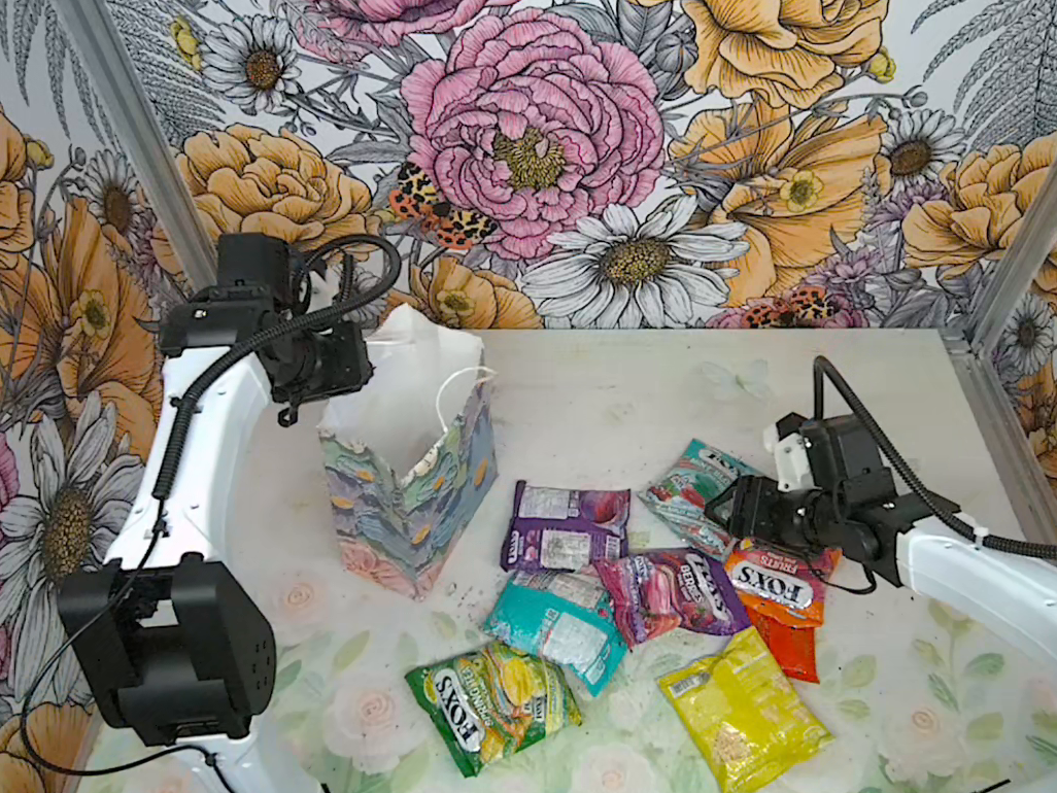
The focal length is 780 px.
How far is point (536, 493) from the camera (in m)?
1.024
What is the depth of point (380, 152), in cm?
103.3
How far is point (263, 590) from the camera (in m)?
0.968
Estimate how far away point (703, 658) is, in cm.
89.8
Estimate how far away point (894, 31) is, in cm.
91.7
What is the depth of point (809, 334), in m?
1.277
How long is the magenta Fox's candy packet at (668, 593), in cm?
16.4
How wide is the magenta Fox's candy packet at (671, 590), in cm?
10.0
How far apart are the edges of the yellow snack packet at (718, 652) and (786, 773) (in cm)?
13.7
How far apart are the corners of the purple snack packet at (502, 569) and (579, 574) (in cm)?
9.5
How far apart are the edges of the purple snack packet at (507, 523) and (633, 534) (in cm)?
16.0
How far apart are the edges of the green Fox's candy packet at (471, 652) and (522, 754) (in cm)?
12.0
